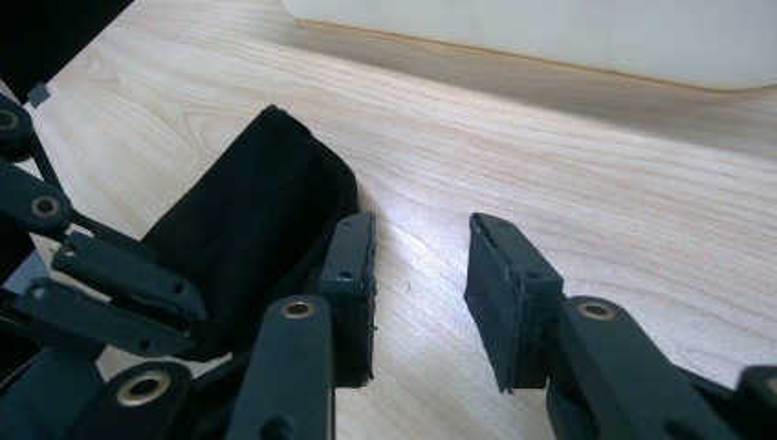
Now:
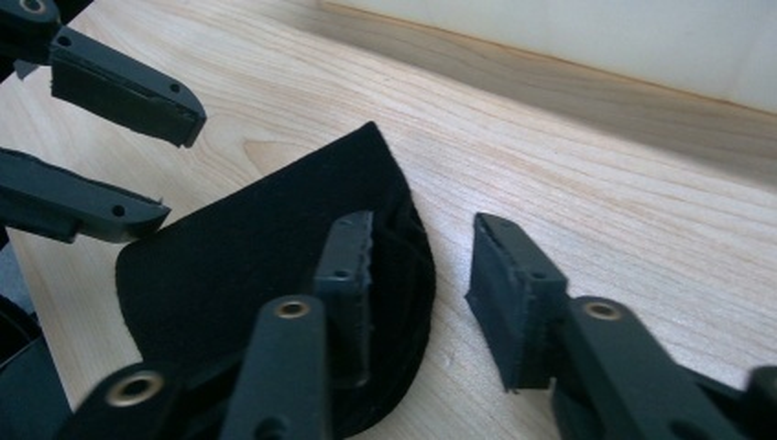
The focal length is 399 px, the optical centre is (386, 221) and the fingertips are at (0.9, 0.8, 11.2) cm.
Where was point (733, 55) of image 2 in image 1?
[606, 34]
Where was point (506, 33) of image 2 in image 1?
[449, 34]
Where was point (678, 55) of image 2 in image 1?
[572, 38]
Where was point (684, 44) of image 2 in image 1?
[572, 29]
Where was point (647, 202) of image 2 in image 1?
[557, 153]
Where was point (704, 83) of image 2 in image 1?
[593, 58]
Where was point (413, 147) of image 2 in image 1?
[377, 130]
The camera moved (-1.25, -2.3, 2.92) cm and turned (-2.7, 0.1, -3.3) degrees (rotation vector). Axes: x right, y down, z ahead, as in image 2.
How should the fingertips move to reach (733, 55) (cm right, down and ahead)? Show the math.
Same point in image 1: (606, 34)
Lens distortion: small
Corrected for the turn = (606, 34) rotated by (2.7, -0.1, 3.3) degrees = (621, 24)
Disparity in x = 621 - 733 = -112 px
Pixels from centre = 621 - 386 = 235 px
Depth = (focal length × move right - pixels from centre × move ahead) / disparity = (399 × (-1.25) - 235 × 2.92) / (-112) = (-498.75 - 686.2) / (-112) = -1184.95 / (-112) = 10.6 cm
Right of the camera = (x - centre x) × depth / focal length = (733 - 386) × 10.6 / 399 = 9.2 cm
Down from the camera = (y - centre y) × depth / focal length = (55 - 221) × 10.6 / 399 = -4.4 cm
From the fingertips = (right, down, depth) - fingertips = (9.2, -4.4, 10.6) - (0.9, 0.8, 11.2) = (8.3, -5.2, -0.6) cm
If I closed now, would that point be between the fingertips? no
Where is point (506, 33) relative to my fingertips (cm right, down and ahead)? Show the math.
Same point in image 1: (449, 34)
Lens distortion: small
Corrected for the turn = (449, 34) rotated by (2.7, -0.1, 3.3) degrees = (461, 15)
Disparity in x = 461 - 506 = -45 px
Pixels from centre = 461 - 386 = 75 px
Depth = (focal length × move right - pixels from centre × move ahead) / disparity = (399 × (-1.25) - 75 × 2.92) / (-45) = (-498.75 - 219) / (-45) = -717.75 / (-45) = 15.9 cm
Right of the camera = (x - centre x) × depth / focal length = (506 - 386) × 15.9 / 399 = 4.8 cm
Down from the camera = (y - centre y) × depth / focal length = (33 - 221) × 15.9 / 399 = -7.5 cm
From the fingertips = (right, down, depth) - fingertips = (4.8, -7.5, 15.9) - (0.9, 0.8, 11.2) = (3.9, -8.3, 4.7) cm
If I closed now, would that point be between the fingertips? no
